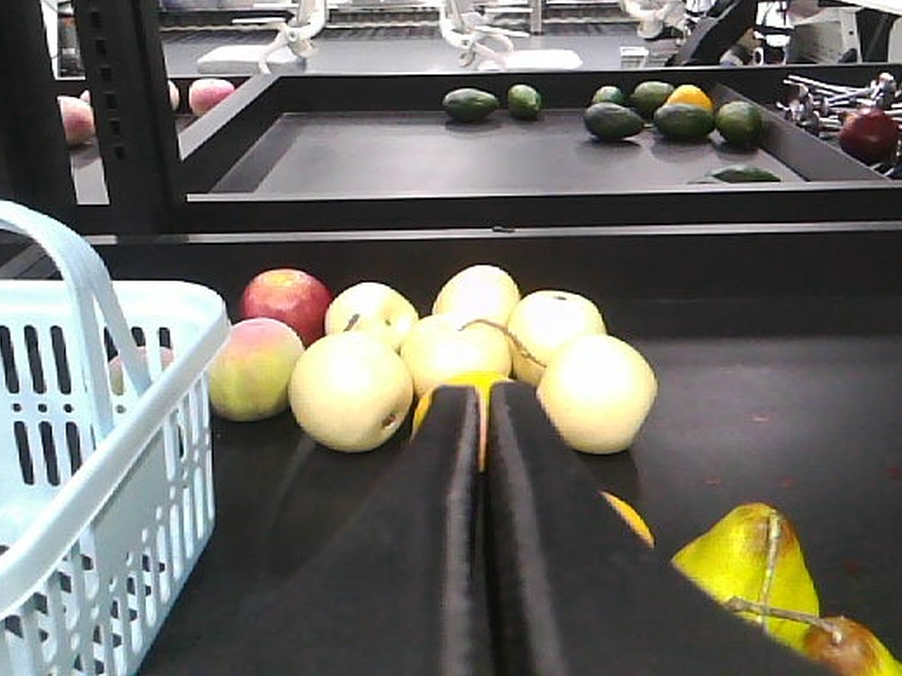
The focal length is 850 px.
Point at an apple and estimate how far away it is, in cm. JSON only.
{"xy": [351, 389], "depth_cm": 58.1}
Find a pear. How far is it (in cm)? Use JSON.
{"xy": [748, 559], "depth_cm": 40.0}
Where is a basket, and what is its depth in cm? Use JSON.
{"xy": [70, 501], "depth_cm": 32.4}
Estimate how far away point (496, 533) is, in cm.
10.2
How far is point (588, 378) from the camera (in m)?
0.58
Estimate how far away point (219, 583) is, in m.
0.50
